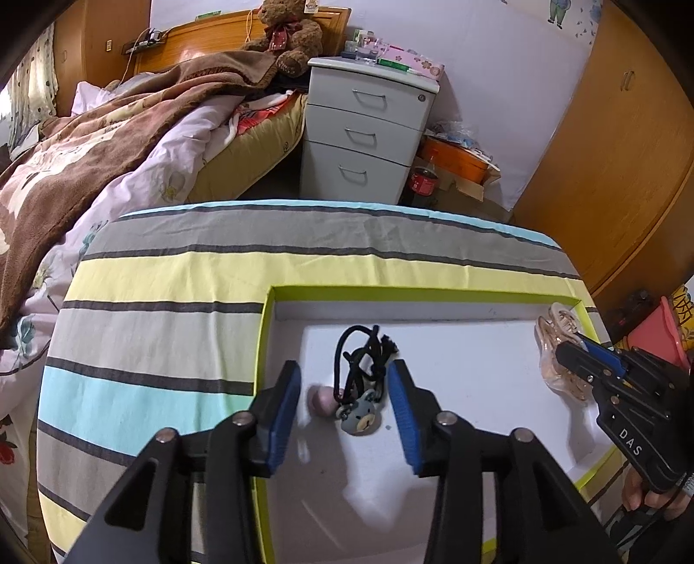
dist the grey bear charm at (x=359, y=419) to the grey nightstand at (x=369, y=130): 85.9cm
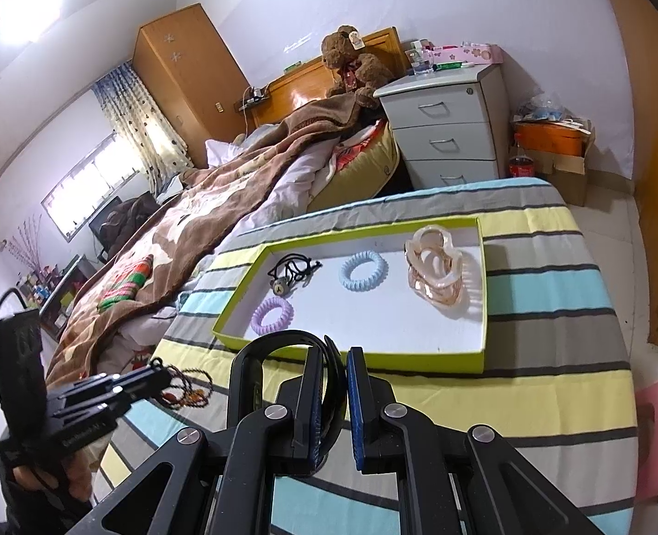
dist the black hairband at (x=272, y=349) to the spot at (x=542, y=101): 132.9cm
